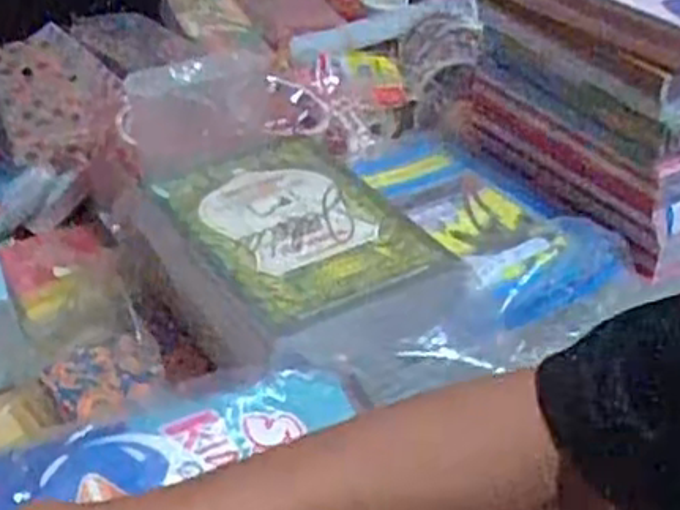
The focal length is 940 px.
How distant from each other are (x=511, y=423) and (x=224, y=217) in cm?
31.4

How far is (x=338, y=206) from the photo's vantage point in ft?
2.199

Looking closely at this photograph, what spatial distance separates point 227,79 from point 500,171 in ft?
0.808

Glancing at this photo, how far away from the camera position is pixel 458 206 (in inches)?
30.42

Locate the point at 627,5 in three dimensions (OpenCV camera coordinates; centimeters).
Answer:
(20.3, -17.7, 66.7)

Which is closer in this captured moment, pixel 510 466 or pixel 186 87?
pixel 510 466

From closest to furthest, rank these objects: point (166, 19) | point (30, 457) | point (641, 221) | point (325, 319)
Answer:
point (30, 457) < point (325, 319) < point (641, 221) < point (166, 19)

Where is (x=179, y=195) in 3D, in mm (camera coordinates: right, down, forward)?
(-117, -44, 677)

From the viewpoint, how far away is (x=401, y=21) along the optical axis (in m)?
0.974

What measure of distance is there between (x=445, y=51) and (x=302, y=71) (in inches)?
6.20

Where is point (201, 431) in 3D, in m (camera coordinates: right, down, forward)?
(-0.078, 0.099, 0.526)

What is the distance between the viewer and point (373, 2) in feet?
3.287

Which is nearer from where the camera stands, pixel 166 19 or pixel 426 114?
pixel 426 114

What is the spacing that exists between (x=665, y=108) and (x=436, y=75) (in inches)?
11.92

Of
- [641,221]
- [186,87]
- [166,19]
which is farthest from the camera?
[166,19]

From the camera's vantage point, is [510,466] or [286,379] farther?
[286,379]

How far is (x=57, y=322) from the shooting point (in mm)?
706

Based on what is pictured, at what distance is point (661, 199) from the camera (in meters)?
0.706

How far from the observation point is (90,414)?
64.0 centimetres

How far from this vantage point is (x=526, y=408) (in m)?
0.392

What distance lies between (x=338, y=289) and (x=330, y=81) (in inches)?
13.05

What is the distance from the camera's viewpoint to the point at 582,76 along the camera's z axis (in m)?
0.718

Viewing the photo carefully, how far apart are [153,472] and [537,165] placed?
16.81 inches
